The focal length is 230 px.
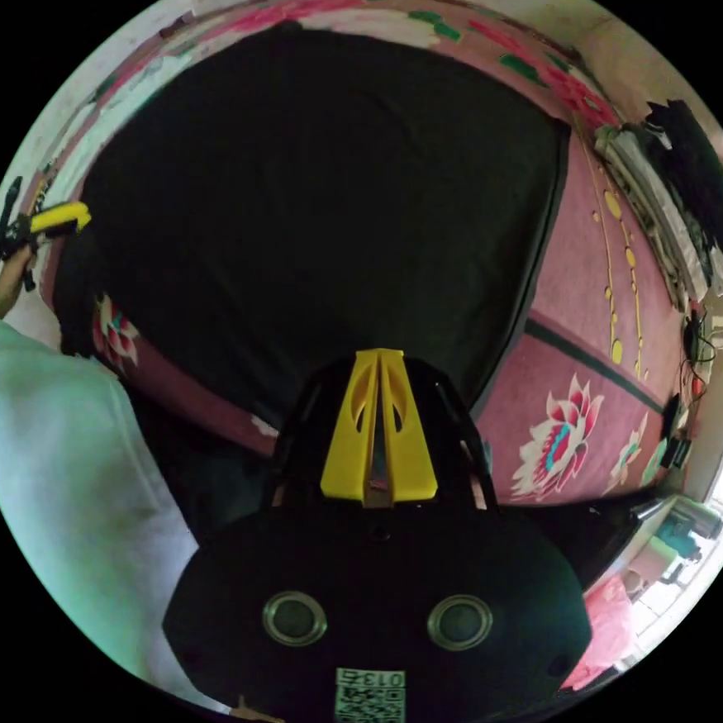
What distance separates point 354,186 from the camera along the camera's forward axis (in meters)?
0.186

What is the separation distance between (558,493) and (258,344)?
17.62 inches

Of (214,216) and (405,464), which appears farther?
(214,216)

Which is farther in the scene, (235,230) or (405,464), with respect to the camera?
(235,230)

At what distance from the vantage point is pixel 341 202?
187mm

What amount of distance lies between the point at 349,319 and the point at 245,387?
0.117 metres

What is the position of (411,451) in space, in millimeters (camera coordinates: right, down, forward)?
(16, 29, 70)

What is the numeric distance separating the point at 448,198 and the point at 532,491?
1.226 feet

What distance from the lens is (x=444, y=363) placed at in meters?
0.200

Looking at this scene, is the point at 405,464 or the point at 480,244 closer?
the point at 405,464

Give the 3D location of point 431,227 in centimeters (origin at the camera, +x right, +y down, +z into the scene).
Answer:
(6.5, -12.6, 19.0)

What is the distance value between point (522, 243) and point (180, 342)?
374 millimetres

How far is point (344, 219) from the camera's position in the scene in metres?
0.189

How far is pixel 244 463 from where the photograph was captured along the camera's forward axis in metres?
0.225

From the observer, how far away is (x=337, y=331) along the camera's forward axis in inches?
7.78

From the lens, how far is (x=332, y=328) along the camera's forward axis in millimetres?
197

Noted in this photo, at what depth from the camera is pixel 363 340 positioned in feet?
0.649

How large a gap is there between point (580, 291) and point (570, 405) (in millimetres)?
142

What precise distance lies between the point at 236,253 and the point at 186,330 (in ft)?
0.303

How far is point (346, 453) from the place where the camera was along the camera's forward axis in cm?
7.0

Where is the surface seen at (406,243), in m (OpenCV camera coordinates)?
(0.039, -0.107, 0.191)
